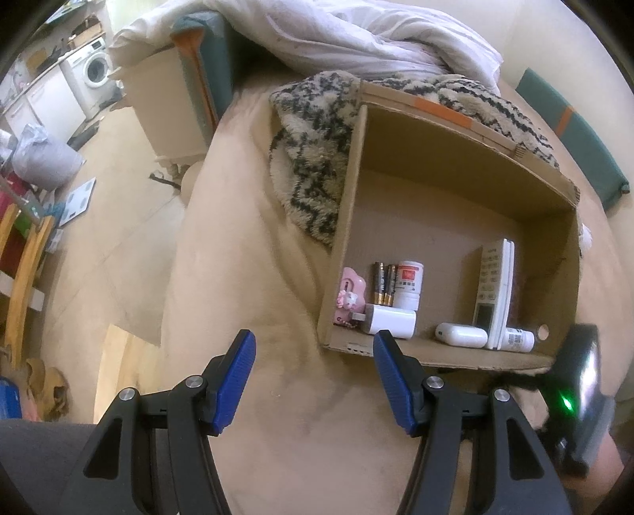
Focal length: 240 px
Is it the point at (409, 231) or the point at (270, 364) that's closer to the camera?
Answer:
point at (270, 364)
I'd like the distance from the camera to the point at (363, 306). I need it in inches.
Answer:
9.1
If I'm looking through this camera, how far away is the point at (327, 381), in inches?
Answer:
8.4
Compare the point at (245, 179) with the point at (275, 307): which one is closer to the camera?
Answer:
point at (275, 307)
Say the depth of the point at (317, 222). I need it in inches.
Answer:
10.2
